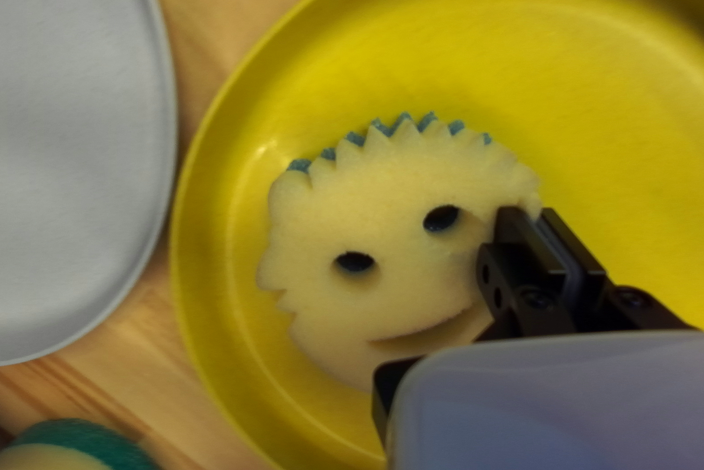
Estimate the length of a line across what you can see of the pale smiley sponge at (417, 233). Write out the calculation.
Physical span ≈ 9.9 cm
Edges: (277, 305), (536, 174)
Span in the image = √((536 − 277)² + (305 − 174)²) = 290 px
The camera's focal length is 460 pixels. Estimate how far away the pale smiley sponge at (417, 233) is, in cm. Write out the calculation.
Distance = focal length × physical span / span in the image = 460 × 9.9 / 290 = 15.7 cm
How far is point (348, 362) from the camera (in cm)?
18.1
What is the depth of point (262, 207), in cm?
19.9
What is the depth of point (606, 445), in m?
0.06
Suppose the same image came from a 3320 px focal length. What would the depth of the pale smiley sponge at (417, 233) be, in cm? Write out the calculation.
Distance = focal length × physical span / span in the image = 3320 × 9.9 / 290 = 113.3 cm
